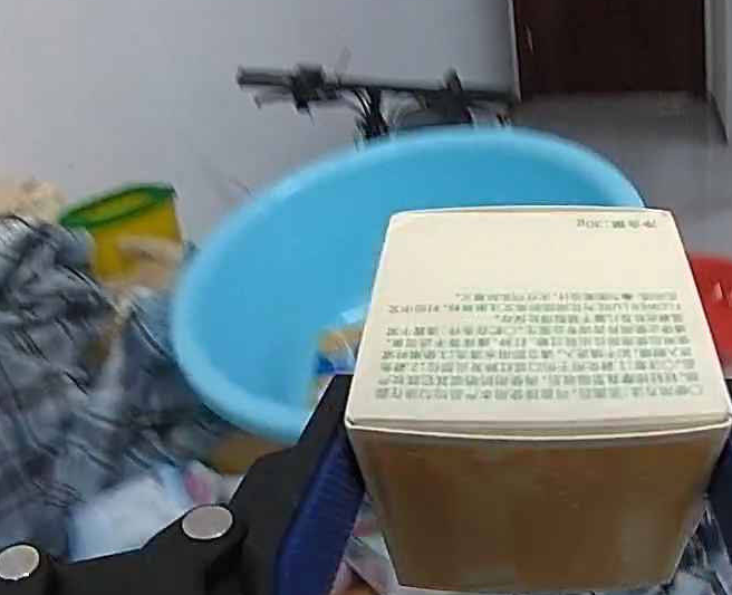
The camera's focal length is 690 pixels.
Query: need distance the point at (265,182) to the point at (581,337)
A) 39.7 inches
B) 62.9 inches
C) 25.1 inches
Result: B)
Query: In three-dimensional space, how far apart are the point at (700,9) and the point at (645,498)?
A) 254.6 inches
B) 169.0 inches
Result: B)
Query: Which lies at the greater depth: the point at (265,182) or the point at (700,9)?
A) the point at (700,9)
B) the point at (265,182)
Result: A)
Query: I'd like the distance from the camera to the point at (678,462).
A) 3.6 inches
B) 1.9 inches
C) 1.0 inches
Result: A)
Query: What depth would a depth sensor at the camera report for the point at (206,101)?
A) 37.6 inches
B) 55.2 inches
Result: B)
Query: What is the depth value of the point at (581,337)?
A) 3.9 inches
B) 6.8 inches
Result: A)
